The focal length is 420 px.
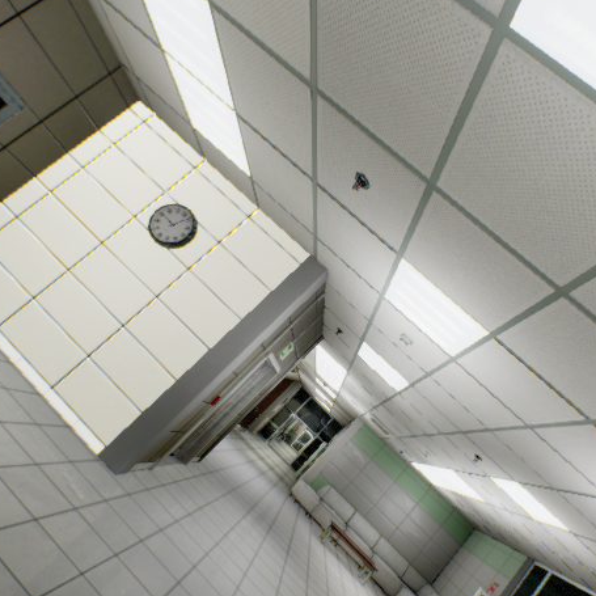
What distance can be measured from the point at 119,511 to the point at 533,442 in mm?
4177

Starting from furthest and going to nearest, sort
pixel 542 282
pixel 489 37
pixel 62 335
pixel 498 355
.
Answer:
pixel 62 335 → pixel 498 355 → pixel 542 282 → pixel 489 37

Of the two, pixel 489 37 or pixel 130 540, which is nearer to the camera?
pixel 489 37

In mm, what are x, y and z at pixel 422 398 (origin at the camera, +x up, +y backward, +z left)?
(-1550, -6128, -1908)

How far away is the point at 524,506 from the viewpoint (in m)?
6.10

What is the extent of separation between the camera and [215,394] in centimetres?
541

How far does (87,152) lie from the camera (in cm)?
593

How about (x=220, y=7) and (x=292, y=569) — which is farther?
(x=292, y=569)

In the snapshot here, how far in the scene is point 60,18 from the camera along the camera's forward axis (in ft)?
15.9

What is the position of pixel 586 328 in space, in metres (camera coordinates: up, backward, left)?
(-0.18, -2.35, -1.73)

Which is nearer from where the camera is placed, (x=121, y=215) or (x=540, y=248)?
(x=540, y=248)

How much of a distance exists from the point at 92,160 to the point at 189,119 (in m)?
1.58

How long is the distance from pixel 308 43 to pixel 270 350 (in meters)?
4.05

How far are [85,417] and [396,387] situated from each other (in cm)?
449

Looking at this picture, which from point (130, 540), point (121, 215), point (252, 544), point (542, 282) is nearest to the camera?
point (542, 282)

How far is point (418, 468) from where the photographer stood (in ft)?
38.7

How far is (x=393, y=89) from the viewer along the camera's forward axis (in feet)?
7.55

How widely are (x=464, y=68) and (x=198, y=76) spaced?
2.94 meters

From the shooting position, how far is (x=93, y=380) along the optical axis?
4903 mm

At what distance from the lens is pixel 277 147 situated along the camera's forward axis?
12.9 feet

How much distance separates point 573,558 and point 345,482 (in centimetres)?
759

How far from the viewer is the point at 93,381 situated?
4.90 meters

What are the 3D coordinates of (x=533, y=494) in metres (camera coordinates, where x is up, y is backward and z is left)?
(-2.74, -5.33, -3.28)
